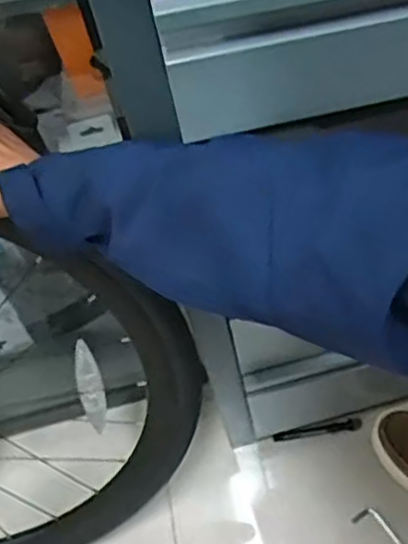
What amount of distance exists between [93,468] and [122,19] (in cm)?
62.5

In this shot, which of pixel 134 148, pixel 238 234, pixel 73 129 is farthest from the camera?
pixel 73 129

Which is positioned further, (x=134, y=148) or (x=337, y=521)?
(x=337, y=521)

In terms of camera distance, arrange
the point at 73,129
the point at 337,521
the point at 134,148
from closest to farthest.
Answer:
the point at 134,148 < the point at 73,129 < the point at 337,521

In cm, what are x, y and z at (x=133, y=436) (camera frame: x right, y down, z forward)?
(-8.7, 20.5, 89.0)

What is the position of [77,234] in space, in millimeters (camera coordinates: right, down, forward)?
(-97, -31, 529)

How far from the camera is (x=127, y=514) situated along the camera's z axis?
0.974 metres

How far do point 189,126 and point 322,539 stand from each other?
74.1 centimetres

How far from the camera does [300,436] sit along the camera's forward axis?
3.425 feet

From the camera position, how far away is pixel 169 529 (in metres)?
0.990

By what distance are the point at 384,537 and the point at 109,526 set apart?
14.99 inches

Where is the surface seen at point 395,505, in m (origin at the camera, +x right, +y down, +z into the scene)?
(0.278, 0.333, 0.966)

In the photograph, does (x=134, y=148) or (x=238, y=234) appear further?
(x=134, y=148)

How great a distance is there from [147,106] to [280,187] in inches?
6.48

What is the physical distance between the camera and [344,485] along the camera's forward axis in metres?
1.005

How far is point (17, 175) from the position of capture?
0.529 metres

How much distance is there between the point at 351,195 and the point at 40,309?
0.820 m

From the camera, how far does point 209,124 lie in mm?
461

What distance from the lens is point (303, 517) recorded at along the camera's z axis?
3.329 ft

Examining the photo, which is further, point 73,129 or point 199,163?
point 73,129

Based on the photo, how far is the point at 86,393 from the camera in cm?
79.3

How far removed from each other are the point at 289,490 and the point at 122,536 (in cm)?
24.9

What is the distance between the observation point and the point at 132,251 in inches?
19.07
